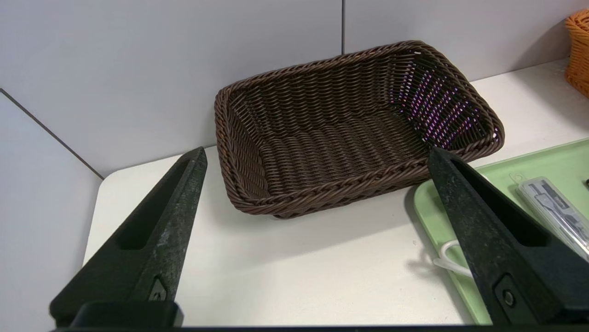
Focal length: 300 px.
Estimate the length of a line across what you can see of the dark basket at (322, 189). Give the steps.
Physical span ≈ 29.9 cm
Edge pixels: (219, 159), (481, 96)
Span in the image = √((481 − 219)² + (159 − 96)²) = 269 px
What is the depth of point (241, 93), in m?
0.393
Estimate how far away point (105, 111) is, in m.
0.385
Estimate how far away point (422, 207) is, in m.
0.361
